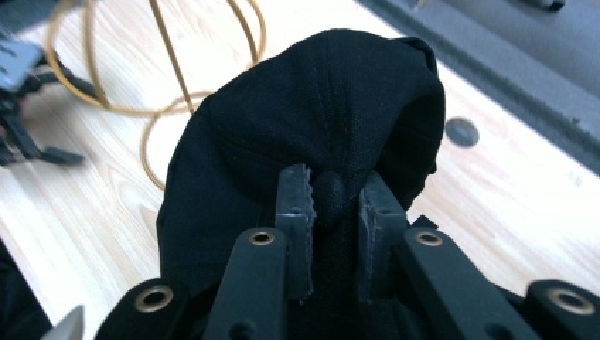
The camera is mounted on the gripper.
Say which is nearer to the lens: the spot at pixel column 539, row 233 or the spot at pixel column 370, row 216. the spot at pixel column 370, row 216
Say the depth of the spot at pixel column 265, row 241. approx. 7.1 cm
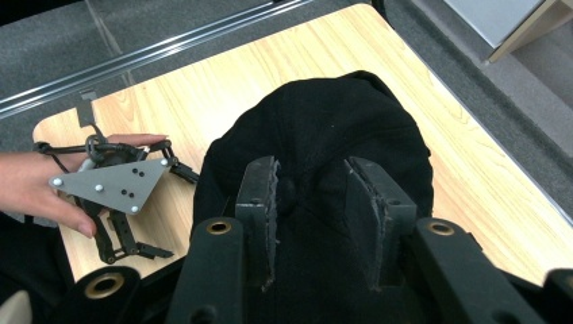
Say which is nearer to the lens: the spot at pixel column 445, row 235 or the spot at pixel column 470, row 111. the spot at pixel column 445, row 235
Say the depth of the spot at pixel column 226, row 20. approx. 136.6 cm
